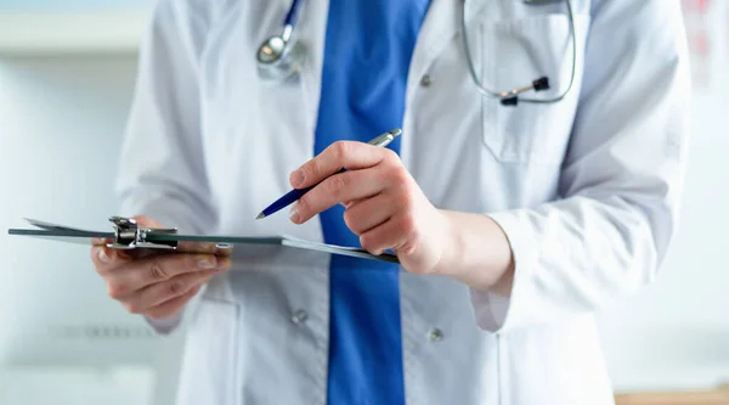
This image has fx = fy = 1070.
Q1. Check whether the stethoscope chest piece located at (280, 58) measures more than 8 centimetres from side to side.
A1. No

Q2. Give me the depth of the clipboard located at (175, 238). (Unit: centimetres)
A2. 78.3 centimetres

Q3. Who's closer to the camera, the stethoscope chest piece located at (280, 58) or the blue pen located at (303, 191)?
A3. The blue pen

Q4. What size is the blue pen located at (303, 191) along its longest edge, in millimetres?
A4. 125 millimetres

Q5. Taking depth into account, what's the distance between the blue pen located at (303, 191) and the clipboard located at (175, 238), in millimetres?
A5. 100 millimetres

